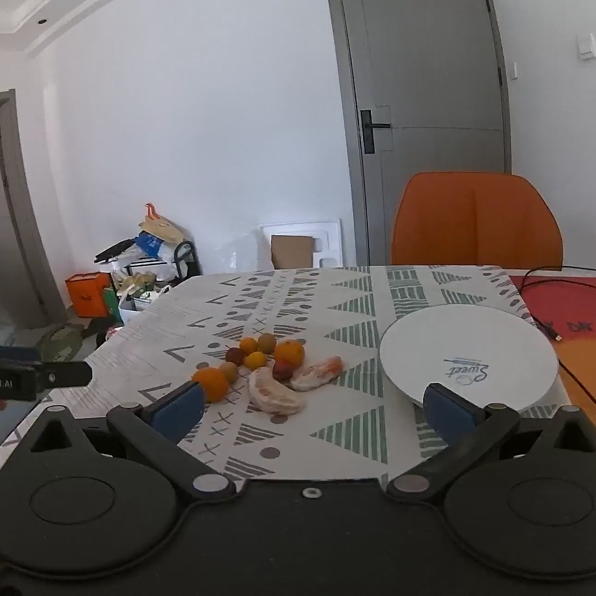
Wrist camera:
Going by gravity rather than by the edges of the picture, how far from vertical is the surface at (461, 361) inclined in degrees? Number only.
89

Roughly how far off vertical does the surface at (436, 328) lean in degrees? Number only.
56

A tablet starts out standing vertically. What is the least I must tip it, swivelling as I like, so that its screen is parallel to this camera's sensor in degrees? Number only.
27

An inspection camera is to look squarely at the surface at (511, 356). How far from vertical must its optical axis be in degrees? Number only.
25

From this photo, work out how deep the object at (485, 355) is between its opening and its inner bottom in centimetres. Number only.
3

